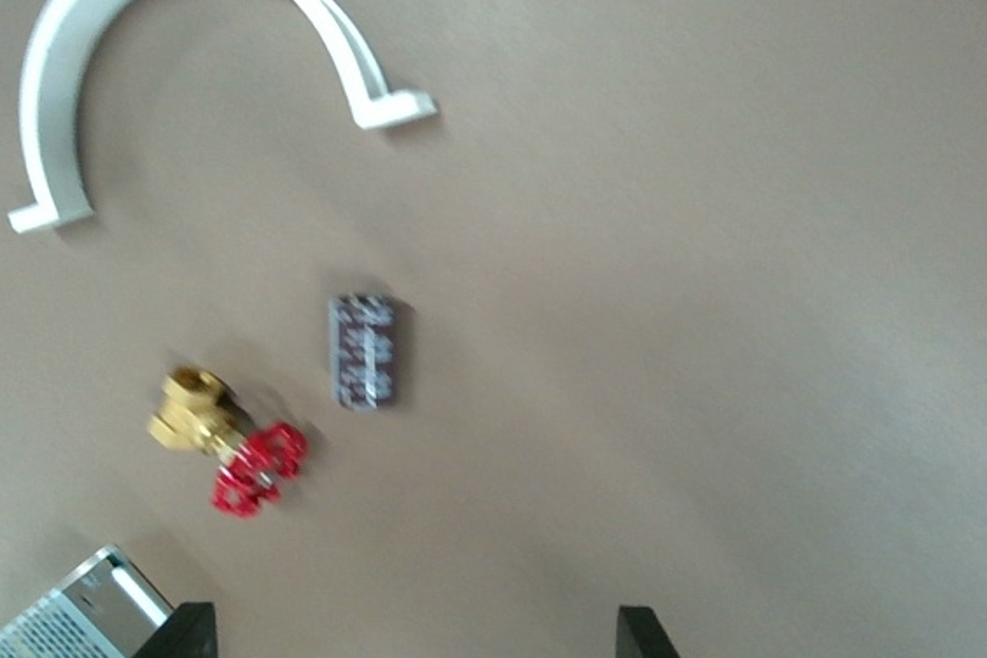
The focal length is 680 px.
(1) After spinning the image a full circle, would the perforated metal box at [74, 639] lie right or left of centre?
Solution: left
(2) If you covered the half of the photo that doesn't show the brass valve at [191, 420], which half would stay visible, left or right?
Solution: left
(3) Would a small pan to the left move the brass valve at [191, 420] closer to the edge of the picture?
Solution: no
